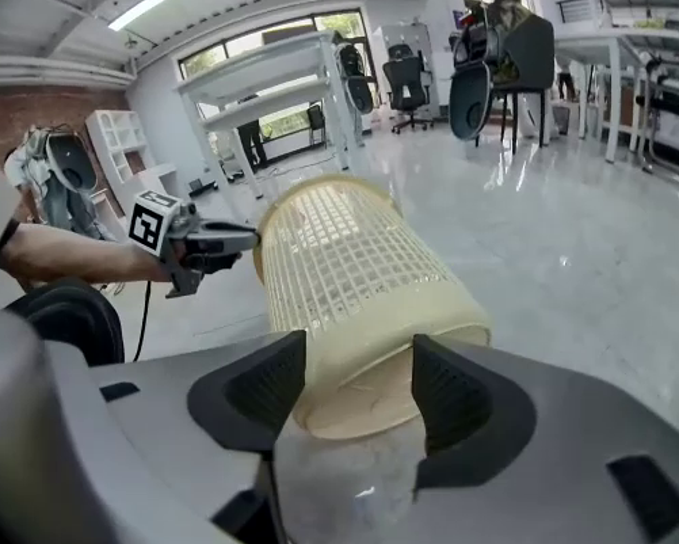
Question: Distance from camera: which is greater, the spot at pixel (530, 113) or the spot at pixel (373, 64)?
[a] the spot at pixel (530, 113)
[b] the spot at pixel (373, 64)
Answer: [b] the spot at pixel (373, 64)

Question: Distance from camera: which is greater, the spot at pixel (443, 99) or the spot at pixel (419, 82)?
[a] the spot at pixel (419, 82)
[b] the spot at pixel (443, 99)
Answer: [b] the spot at pixel (443, 99)

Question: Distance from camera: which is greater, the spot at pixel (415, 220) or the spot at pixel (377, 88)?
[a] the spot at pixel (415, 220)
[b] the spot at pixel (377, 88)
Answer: [b] the spot at pixel (377, 88)

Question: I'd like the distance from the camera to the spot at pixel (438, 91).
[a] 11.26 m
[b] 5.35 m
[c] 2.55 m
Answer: [c] 2.55 m

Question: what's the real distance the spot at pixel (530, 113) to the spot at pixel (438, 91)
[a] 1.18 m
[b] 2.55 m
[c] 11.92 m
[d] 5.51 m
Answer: [b] 2.55 m

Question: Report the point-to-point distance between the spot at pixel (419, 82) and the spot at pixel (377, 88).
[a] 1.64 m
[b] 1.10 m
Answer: [a] 1.64 m

